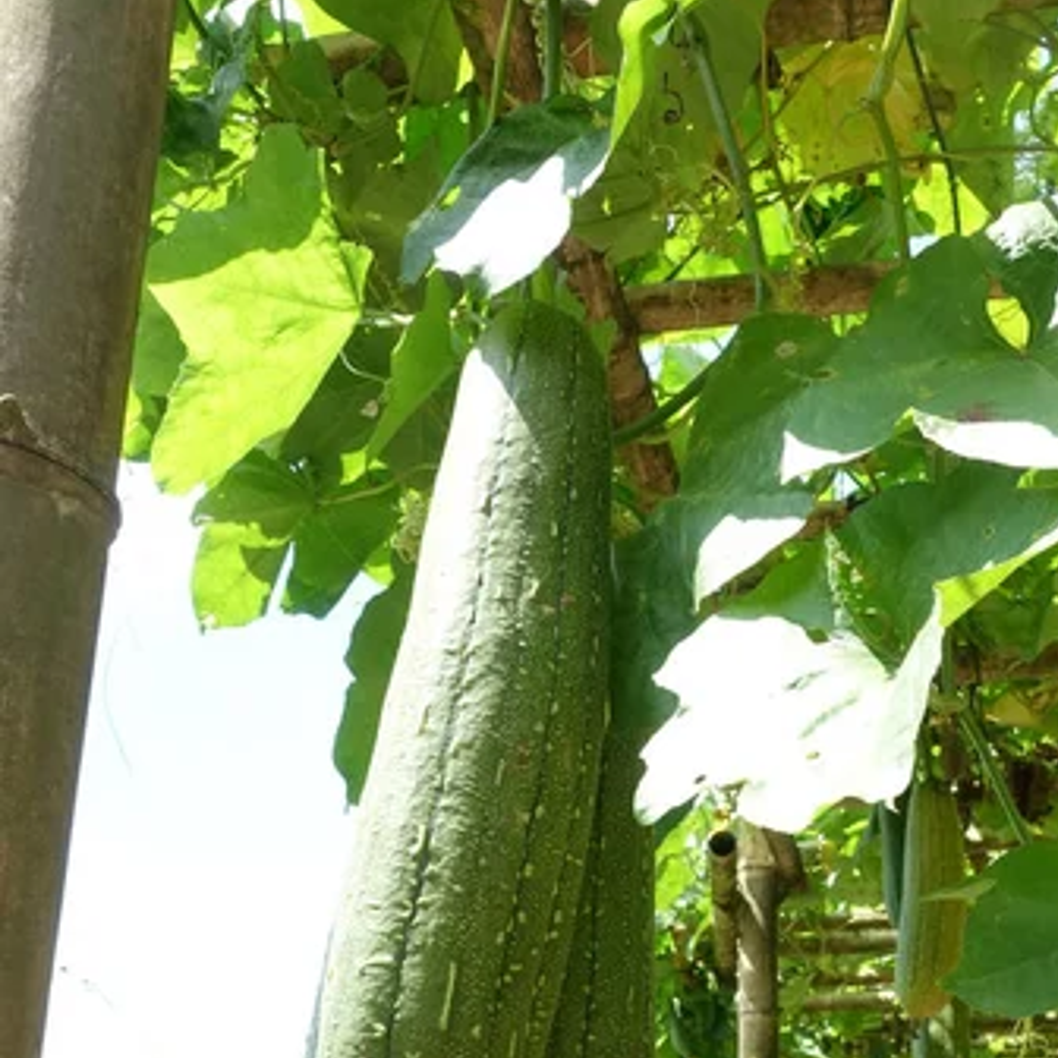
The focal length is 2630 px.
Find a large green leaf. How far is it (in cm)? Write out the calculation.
Location: (253, 310)
Edge pixels: (199, 483), (303, 143)
Apparent size = sqrt((303 - 199)^2 + (483 - 143)^2) = 356 px
Real size ≈ 20.7 cm
Distance = focal length * real size / apparent size = 2630 * 20.7 / 356 = 152.9 cm
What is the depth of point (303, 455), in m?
1.726
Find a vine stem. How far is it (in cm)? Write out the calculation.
Location: (732, 159)
Edge pixels: (694, 14), (766, 307)
Apparent size = sqrt((766 - 694)^2 + (307 - 14)^2) = 302 px
Real size ≈ 17.4 cm
Distance = focal length * real size / apparent size = 2630 * 17.4 / 302 = 151.5 cm
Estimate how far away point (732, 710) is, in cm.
134.5
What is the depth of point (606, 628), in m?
1.440
